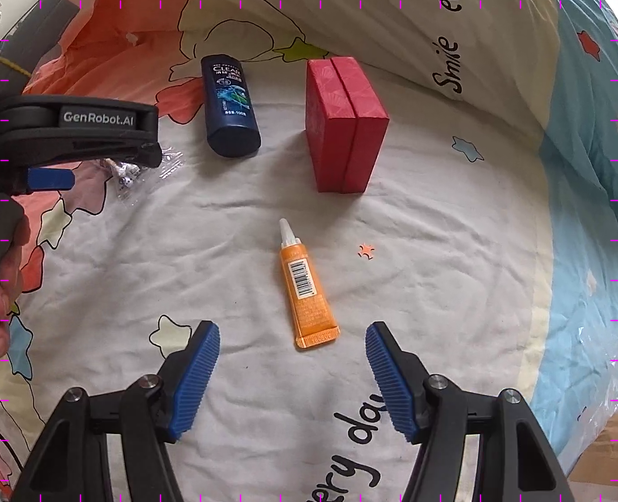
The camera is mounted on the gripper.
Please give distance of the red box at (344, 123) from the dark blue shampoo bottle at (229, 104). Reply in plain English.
Close to 10.4 centimeters.

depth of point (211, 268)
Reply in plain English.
16.4 centimeters, roughly.

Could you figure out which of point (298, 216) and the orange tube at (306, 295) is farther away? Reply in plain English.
It would be point (298, 216).

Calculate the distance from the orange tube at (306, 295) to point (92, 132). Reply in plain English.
13.4 centimeters or so.

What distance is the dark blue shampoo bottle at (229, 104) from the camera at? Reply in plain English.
That's 18.2 centimeters.

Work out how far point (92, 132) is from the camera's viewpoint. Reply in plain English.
Depth: 7.8 centimeters.

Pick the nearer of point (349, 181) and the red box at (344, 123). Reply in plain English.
The red box at (344, 123) is nearer.

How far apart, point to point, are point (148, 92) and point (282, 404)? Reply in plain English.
It's about 33.5 centimeters.

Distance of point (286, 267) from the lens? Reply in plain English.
It's roughly 15.5 centimeters from the lens.

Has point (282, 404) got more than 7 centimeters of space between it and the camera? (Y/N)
Y

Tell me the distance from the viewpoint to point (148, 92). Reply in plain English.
The camera is 23.9 centimeters from point (148, 92).

